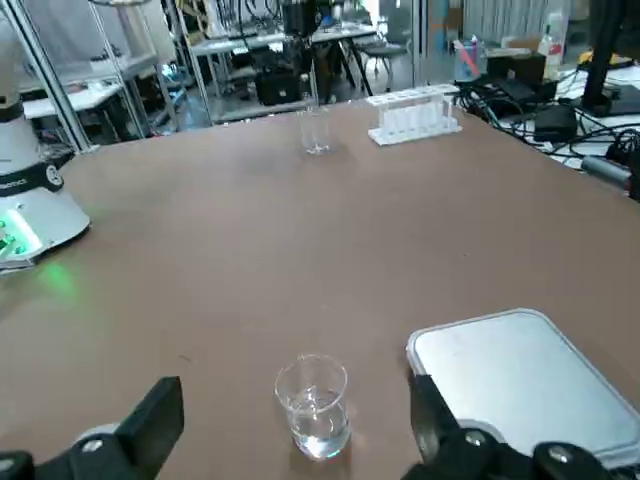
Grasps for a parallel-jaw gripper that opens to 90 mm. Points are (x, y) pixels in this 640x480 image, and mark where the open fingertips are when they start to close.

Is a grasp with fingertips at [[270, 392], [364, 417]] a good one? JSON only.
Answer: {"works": true}

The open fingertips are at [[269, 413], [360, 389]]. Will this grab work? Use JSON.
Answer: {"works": true}

